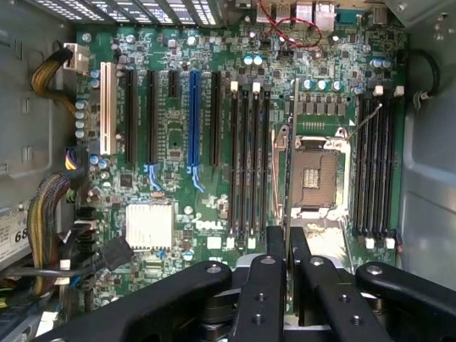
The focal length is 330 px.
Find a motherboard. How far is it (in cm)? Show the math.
Location: (217, 134)
Edge pixels: (88, 166), (400, 159)
Size in pixels = sqrt((400 - 88)^2 + (166 - 159)^2) = 312 px
True size ≈ 30.8 cm
Depth = focal length * true size / size in pixels = 330 * 30.8 / 312 = 32.6 cm
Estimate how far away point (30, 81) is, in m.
0.268
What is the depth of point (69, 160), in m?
0.292
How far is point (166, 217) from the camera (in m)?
0.326
